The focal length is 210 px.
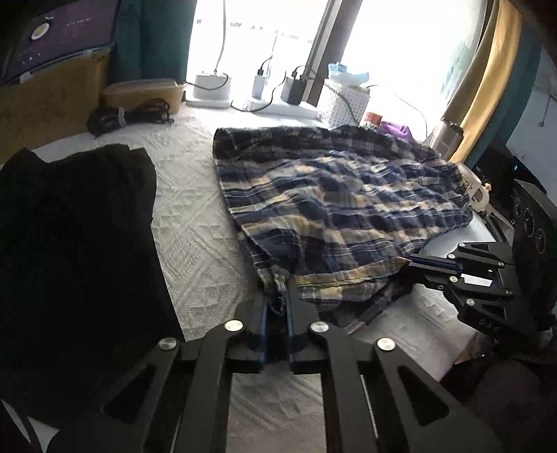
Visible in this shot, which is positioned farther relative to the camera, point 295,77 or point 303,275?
point 295,77

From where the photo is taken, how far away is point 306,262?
146 millimetres

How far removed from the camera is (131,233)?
0.414 ft

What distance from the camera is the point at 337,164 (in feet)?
0.805

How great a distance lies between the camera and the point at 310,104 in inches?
18.49

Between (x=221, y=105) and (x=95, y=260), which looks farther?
(x=221, y=105)

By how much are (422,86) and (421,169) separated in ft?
1.959

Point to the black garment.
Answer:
[70,251]

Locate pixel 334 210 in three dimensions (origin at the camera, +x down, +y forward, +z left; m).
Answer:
(-0.019, 0.190, -0.051)

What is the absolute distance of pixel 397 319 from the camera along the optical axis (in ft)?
0.485

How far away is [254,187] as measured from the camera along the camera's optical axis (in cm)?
19.6

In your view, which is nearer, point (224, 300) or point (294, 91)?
point (224, 300)

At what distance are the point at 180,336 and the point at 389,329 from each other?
14.8 cm

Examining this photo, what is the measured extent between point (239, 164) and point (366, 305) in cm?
18.0

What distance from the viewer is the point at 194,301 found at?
0.116m

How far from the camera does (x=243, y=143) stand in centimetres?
23.3

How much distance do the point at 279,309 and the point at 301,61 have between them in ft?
1.976

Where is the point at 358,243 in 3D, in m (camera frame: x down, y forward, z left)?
(0.011, 0.173, -0.068)
